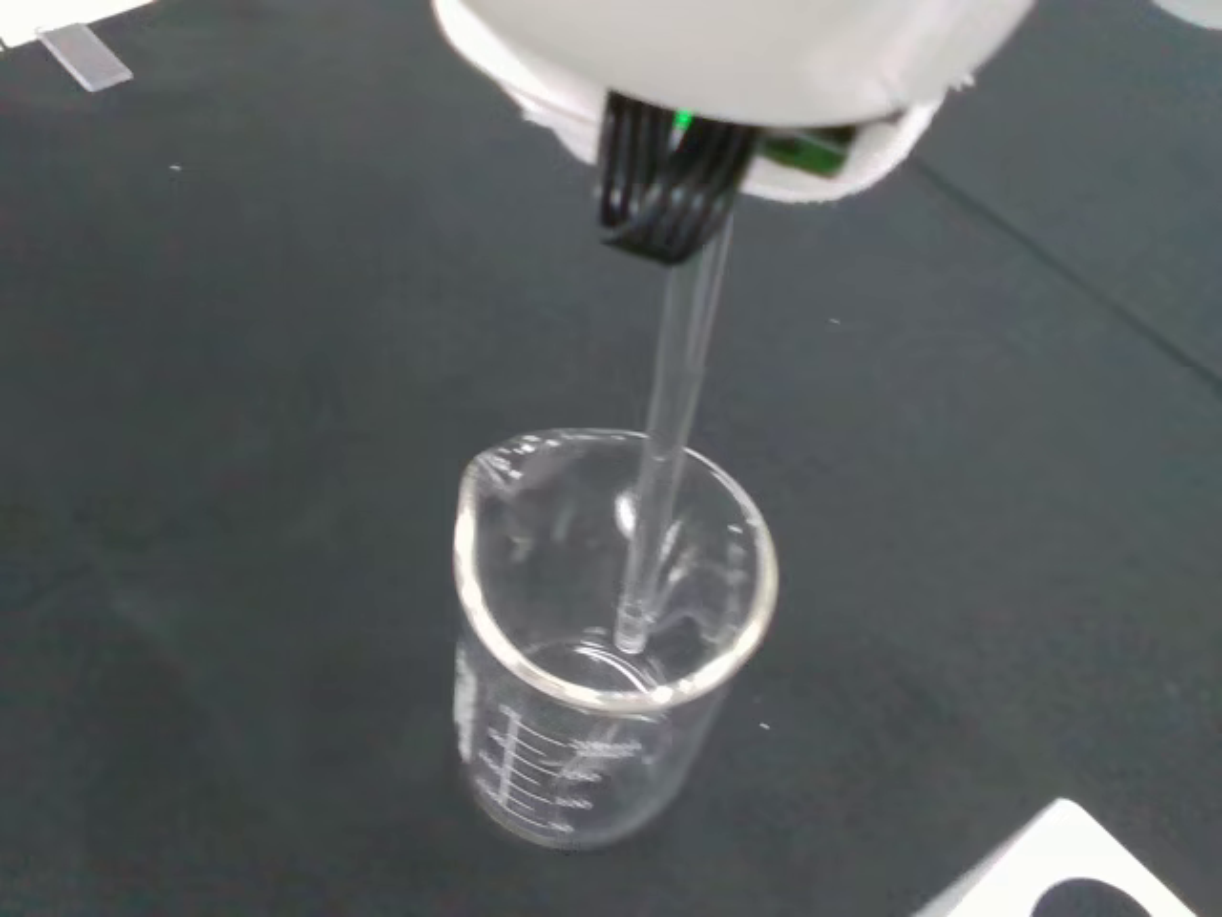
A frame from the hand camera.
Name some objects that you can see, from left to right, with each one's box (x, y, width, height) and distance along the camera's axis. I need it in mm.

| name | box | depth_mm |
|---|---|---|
| small grey plastic piece | [36, 23, 96, 69] | 472 |
| clear glass beaker | [454, 430, 323, 418] | 248 |
| white box | [915, 799, 280, 118] | 234 |

